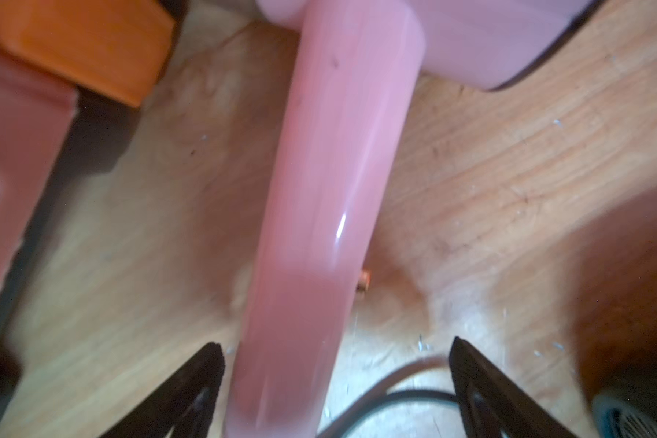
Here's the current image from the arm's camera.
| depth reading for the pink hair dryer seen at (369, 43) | 0.072 m |
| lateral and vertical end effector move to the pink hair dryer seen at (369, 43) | right by 0.008 m; up by 0.097 m |
